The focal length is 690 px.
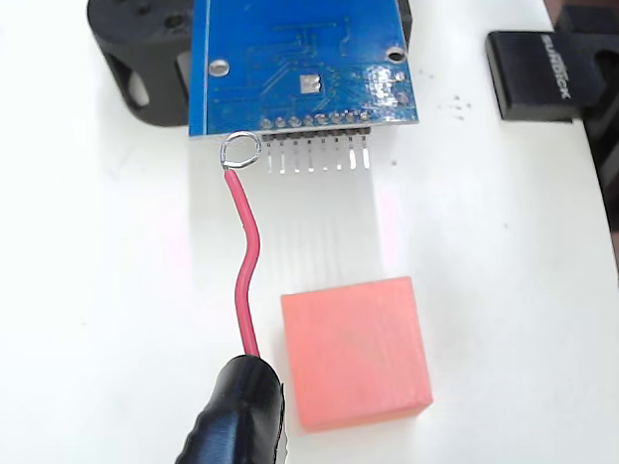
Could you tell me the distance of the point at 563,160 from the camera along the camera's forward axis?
33.5 centimetres

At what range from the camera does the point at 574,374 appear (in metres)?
0.294

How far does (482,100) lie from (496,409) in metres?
0.162

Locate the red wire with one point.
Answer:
(245, 265)

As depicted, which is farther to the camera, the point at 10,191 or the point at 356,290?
the point at 10,191

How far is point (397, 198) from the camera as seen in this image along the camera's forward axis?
330 mm

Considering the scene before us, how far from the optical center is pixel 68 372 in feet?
0.995

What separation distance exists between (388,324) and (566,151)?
0.152 m

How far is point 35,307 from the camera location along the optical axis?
12.43 inches

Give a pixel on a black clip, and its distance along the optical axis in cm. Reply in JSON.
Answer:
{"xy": [539, 76], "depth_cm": 33.7}

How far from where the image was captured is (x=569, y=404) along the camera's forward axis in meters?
0.289

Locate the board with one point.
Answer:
[301,57]

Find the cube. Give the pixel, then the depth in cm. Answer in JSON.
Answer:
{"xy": [355, 351], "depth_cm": 25.7}

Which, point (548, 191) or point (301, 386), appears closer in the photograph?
point (301, 386)

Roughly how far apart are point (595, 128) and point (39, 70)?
319 millimetres

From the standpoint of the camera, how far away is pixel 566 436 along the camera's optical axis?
0.929ft

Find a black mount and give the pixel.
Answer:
(142, 62)

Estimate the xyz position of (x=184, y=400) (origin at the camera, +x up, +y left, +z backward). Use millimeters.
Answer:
(-76, 57, -297)

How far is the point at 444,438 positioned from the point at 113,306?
0.166m

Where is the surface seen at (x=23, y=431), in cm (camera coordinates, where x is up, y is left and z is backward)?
(-9.7, 14.1, -29.2)

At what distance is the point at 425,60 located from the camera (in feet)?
1.183
